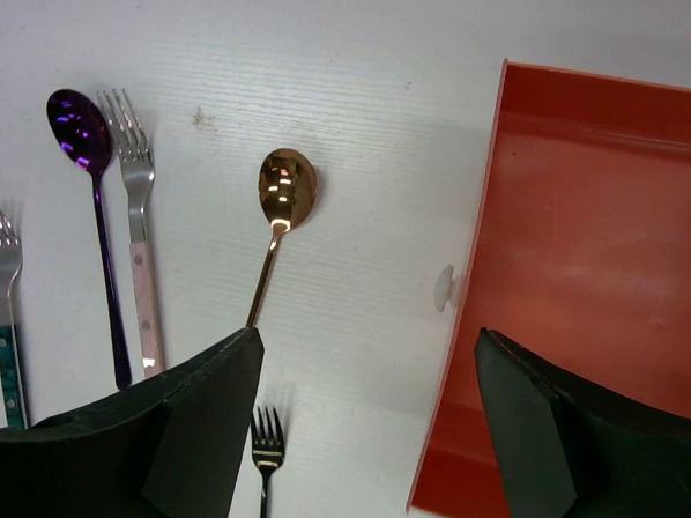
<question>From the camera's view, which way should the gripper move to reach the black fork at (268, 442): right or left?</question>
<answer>Left</answer>
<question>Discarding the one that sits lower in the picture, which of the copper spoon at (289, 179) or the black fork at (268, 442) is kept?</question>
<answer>The copper spoon</answer>
